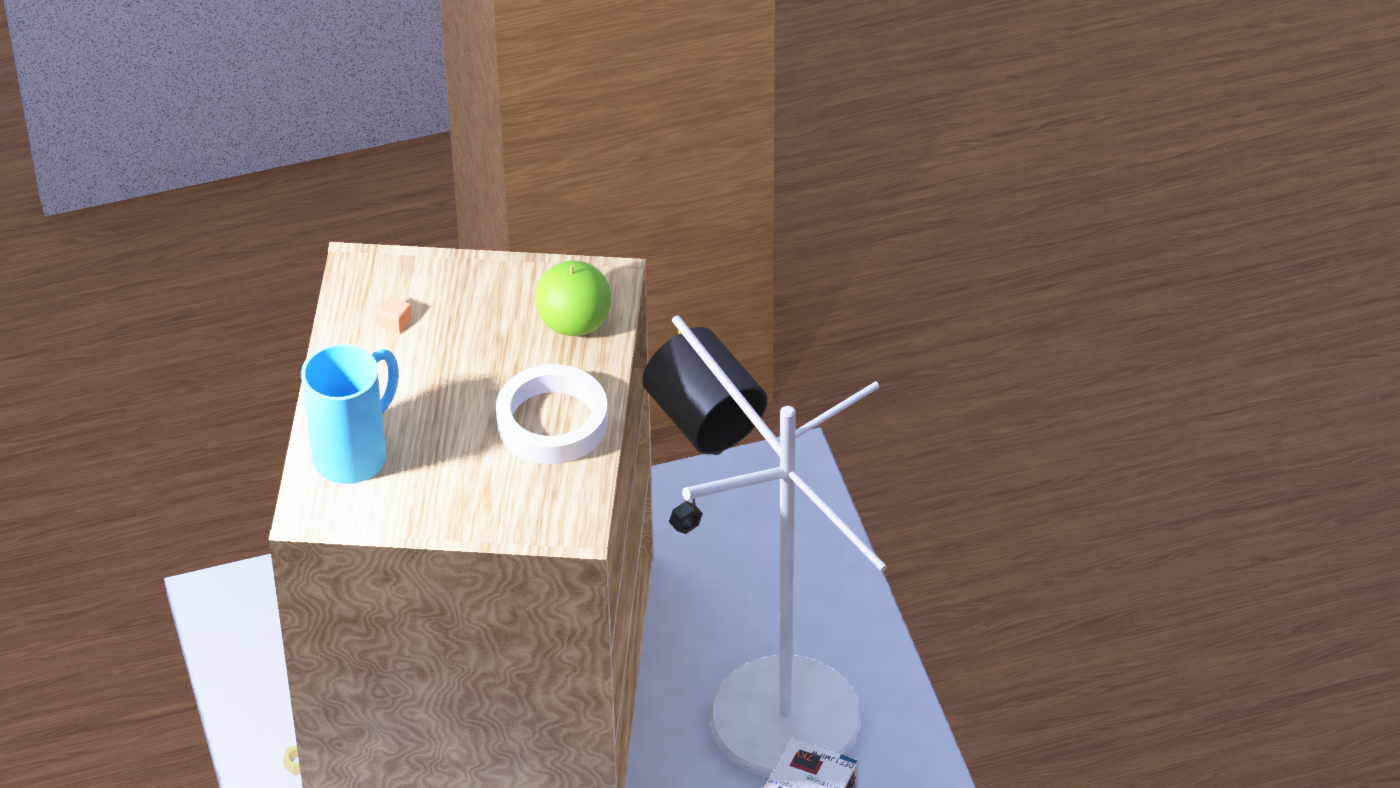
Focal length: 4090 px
how far apart the cube at <394, 315> and the mug at <347, 410>
Reply in plain English.
Answer: About 0.7 ft, straight-line.
I'd like to know the distance between pixel <601, 540> and pixel <384, 186>. Reply in plain English.
Answer: Roughly 7.1 ft.
How far is the cube at <394, 315> from where the picture was taken? Reply in plain English.
Answer: I'd say 12.5 ft.
Would you say pixel <375, 108> or the mug at <347, 410> is farther from the camera? Reply in plain English.
Answer: Pixel <375, 108> is the farther one.
